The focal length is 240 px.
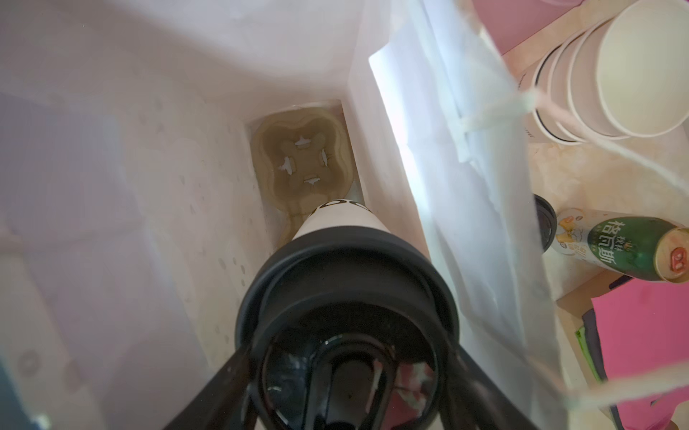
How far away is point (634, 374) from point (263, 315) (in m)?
0.49

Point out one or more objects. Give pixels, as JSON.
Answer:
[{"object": "carrier", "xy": [301, 156]}]

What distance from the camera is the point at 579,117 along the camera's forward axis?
18.7 centimetres

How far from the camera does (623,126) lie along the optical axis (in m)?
0.17

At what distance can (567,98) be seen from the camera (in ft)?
0.61

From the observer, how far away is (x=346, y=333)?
73 mm

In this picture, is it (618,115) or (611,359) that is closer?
(618,115)

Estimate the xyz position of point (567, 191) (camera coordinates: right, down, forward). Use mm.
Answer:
(314, -18, 347)

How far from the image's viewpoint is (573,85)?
18.2cm

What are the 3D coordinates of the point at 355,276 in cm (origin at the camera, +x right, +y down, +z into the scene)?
(0.2, 2.1, 7.4)

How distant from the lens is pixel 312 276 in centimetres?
7.6

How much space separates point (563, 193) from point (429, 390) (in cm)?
39.7

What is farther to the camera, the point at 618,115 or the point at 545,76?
the point at 545,76

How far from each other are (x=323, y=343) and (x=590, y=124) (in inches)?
9.56

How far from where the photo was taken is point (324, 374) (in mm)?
73

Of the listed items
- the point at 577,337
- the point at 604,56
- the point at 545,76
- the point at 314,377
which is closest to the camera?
the point at 314,377

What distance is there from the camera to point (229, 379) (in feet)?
0.24

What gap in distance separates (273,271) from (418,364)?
2.15 inches
